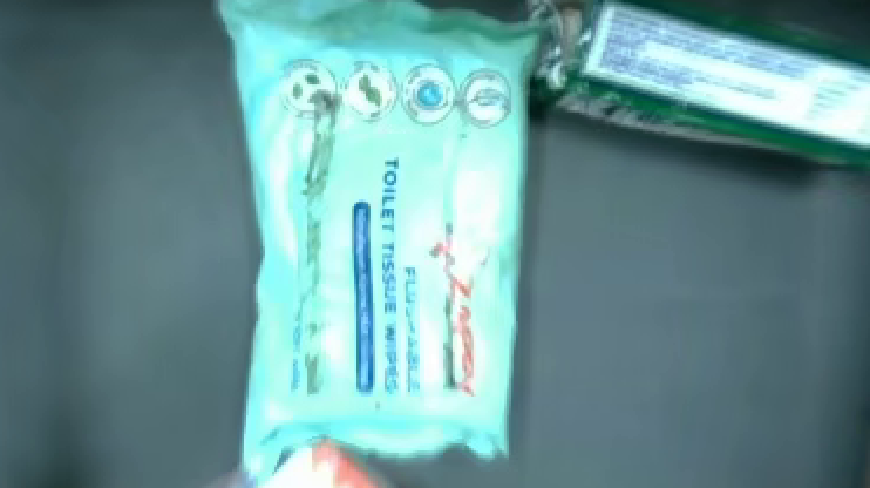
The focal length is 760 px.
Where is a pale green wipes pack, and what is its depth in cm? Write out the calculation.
Location: (381, 80)
Opposite edges: (262, 229), (519, 214)
Apparent span = √((519 - 262)² + (229 - 214)²) = 257 px
Physical span ≈ 7.0 cm
Depth = focal length × physical span / apparent span = 760 × 7.0 / 257 = 20.7 cm
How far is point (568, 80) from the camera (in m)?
0.192
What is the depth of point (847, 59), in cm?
18.8
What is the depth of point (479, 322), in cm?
21.1
